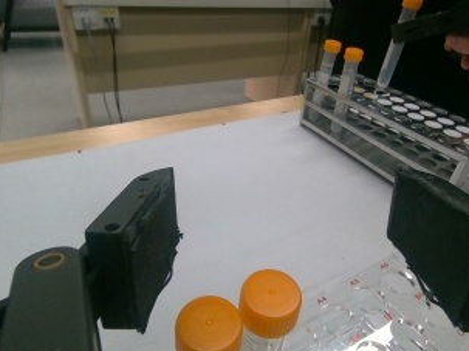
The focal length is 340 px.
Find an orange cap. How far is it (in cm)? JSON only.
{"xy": [209, 322], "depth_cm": 10.1}
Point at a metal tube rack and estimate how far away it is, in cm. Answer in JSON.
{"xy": [395, 132], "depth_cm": 39.0}
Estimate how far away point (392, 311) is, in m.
0.17
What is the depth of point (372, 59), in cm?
146.8
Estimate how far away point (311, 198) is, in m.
0.36
